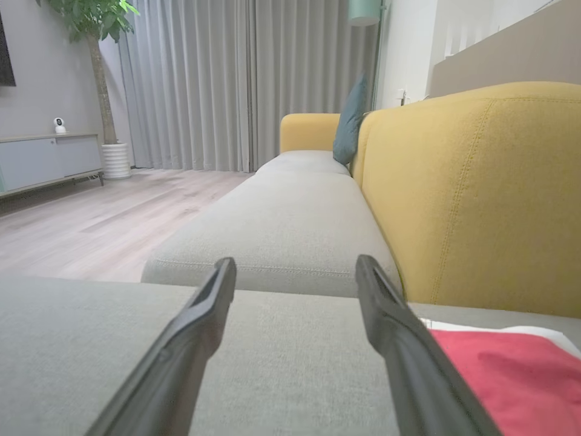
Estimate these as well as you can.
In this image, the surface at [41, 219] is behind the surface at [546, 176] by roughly 151.2 centimetres.
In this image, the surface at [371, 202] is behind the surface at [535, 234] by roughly 68.5 centimetres.
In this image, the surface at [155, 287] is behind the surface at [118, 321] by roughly 10.7 centimetres.
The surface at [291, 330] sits 33.6 centimetres from the camera.
